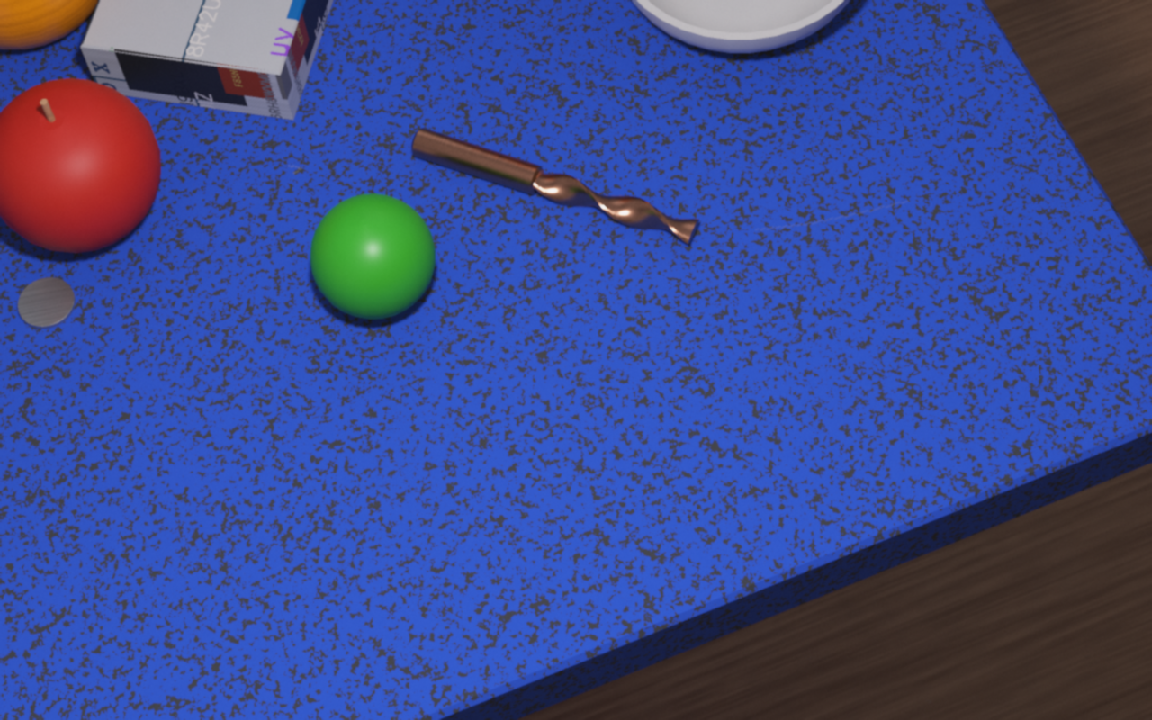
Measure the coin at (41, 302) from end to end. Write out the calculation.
True span ≈ 2.0 cm
Endpoints: (18, 302), (75, 302)
Span in the image = 75 - 18 = 57 px
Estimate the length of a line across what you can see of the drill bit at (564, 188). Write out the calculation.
True span ≈ 10.8 cm
Endpoints: (412, 139), (695, 231)
Span in the image = sqrt((695 - 412)^2 + (231 - 139)^2) = 298 px
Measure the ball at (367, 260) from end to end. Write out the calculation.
True span ≈ 4.2 cm
Endpoints: (328, 300), (416, 212)
Span in the image = sqrt((416 - 328)^2 + (300 - 212)^2) = 124 px
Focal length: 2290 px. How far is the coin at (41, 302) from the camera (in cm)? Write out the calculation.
Distance from the camera = focal length * true span / span in the image = 2290 * 2.0 / 57 = 80.4 cm
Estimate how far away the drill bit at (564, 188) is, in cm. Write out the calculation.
Distance from the camera = focal length * true span / span in the image = 2290 * 10.8 / 298 = 83.0 cm
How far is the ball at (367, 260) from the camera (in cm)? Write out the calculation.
Distance from the camera = focal length * true span / span in the image = 2290 * 4.2 / 124 = 77.6 cm
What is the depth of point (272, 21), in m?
0.827
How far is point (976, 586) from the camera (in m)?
1.424
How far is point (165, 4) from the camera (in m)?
0.834
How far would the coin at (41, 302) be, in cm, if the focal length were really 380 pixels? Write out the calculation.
Distance from the camera = focal length * true span / span in the image = 380 * 2.0 / 57 = 13.3 cm
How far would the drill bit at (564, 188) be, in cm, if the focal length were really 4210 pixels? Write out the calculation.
Distance from the camera = focal length * true span / span in the image = 4210 * 10.8 / 298 = 152.6 cm
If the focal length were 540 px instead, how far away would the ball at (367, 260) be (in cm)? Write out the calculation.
Distance from the camera = focal length * true span / span in the image = 540 * 4.2 / 124 = 18.3 cm
